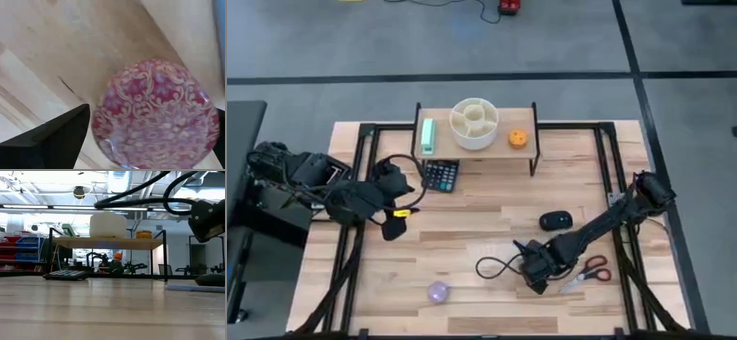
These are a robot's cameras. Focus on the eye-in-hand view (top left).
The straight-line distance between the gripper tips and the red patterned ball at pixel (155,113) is 3.5 centimeters.
